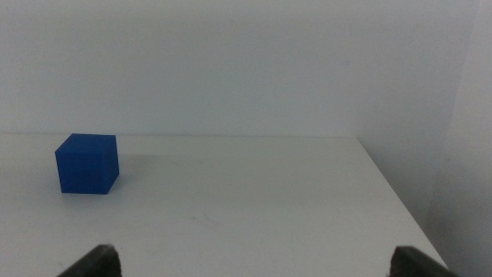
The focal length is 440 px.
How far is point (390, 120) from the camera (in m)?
0.660
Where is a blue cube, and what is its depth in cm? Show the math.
Position in the image: (87, 155)
Opposite edges: (57, 164), (117, 164)
Apparent size = 117 - 57 = 60 px
Physical size: about 6.8 cm
Distance = focal length * physical size / apparent size = 440 * 6.8 / 60 = 49.9 cm
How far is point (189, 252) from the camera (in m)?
0.407
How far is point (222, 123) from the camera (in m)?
0.658
